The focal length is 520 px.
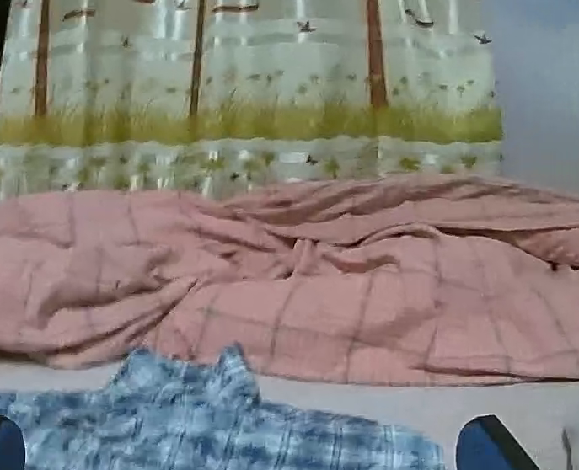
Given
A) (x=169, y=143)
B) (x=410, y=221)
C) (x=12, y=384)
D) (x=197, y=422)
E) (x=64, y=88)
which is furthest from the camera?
(x=169, y=143)

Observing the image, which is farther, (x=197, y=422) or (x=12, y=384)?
(x=12, y=384)

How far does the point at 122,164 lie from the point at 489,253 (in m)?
0.951

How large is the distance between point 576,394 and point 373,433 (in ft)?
0.982

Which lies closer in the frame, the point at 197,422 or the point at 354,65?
the point at 197,422

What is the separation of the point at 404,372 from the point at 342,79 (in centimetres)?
80.6

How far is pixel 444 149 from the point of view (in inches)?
49.02

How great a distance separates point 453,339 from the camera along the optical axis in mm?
682

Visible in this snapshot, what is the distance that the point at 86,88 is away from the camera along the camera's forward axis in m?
1.166

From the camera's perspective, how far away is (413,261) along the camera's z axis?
0.736 meters

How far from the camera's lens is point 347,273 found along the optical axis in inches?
32.05

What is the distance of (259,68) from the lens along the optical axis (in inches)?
48.29

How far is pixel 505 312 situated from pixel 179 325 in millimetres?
482

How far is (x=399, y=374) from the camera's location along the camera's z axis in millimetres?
664

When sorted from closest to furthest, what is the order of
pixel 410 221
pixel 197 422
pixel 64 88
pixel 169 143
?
pixel 197 422
pixel 410 221
pixel 64 88
pixel 169 143

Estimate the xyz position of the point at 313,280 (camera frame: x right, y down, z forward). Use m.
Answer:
(0.036, 0.066, 0.763)

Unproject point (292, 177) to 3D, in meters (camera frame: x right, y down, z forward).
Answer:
(0.007, -0.138, 1.242)

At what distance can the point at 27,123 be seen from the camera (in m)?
1.231

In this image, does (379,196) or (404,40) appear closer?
(379,196)

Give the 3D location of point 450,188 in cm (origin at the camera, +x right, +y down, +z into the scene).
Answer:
(29.2, -8.6, 91.0)

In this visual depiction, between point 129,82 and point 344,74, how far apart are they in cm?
56.0

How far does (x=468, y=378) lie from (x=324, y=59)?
2.733 feet

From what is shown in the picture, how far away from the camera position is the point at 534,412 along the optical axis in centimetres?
56.2
